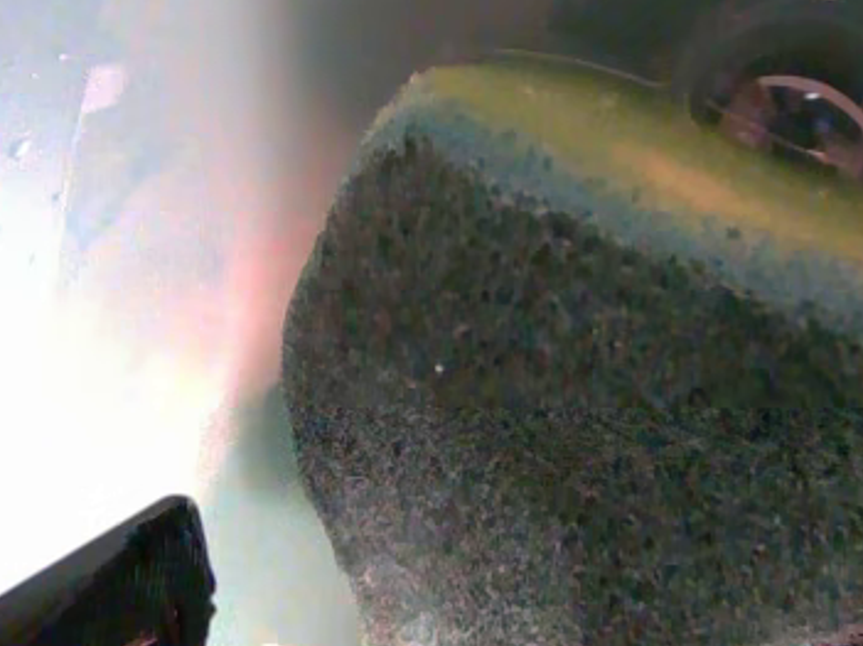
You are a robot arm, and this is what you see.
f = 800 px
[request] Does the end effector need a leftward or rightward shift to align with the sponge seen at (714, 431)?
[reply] right
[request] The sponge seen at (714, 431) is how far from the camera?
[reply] 6.0cm
